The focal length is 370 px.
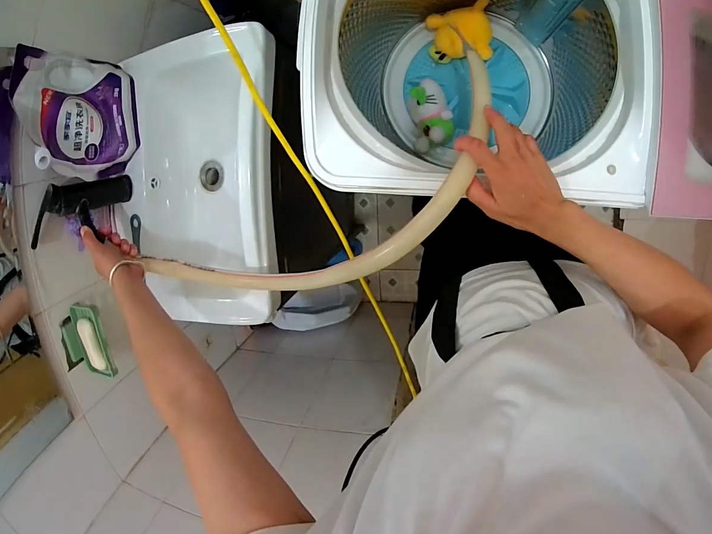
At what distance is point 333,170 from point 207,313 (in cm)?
35.7

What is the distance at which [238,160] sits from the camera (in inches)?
21.09

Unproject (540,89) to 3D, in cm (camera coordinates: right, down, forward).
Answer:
(44.7, -46.0, 77.2)

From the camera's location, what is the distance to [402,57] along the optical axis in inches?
32.93

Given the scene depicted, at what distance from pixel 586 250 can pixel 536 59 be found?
0.689 metres

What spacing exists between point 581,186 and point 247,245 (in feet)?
1.607

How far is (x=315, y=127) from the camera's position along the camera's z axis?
0.437m

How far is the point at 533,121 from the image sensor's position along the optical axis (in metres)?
0.808

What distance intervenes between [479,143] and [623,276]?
21.0cm

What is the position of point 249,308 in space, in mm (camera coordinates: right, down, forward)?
(-177, 67, 587)

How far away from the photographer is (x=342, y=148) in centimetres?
44.5

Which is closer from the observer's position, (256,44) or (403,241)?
(403,241)

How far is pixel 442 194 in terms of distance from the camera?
39.0cm

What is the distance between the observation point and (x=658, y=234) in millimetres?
1064

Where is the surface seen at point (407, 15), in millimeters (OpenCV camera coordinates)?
(83, -573, 697)

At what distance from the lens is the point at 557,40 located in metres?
0.601

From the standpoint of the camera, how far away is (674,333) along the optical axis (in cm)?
26.4

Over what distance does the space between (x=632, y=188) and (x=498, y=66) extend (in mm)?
560

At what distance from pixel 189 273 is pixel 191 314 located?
0.387 feet
